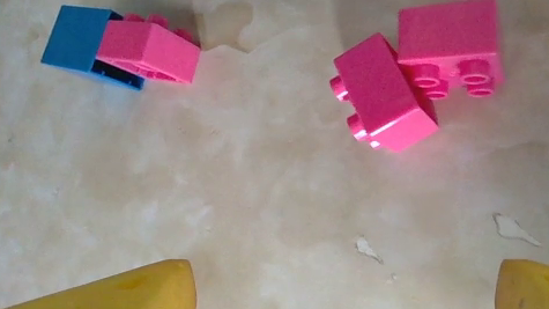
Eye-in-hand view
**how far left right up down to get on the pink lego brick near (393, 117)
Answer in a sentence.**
Move 16 millimetres to the right and 7 millimetres up to align with the pink lego brick near (393, 117).

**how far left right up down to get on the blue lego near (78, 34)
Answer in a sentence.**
Move 128 millimetres to the left and 11 millimetres up to align with the blue lego near (78, 34).

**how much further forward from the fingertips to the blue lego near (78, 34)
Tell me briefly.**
I'd say 144 millimetres.

